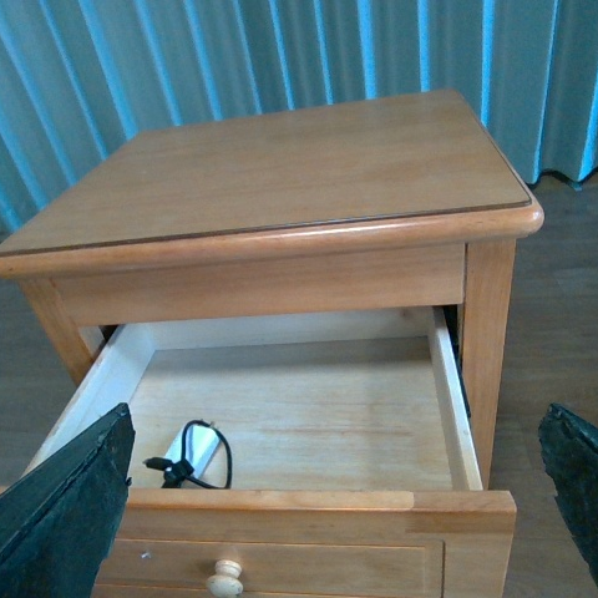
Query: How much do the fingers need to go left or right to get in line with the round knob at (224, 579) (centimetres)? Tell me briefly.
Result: 4.9 cm to the left, roughly.
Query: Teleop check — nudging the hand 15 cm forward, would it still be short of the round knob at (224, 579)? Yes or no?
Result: no
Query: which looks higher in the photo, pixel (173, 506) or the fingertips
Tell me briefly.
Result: In the photo, the fingertips appear higher than pixel (173, 506).
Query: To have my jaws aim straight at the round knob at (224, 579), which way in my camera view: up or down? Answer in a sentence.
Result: Move the hand down.
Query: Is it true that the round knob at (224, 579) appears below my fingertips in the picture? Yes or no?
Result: Yes.
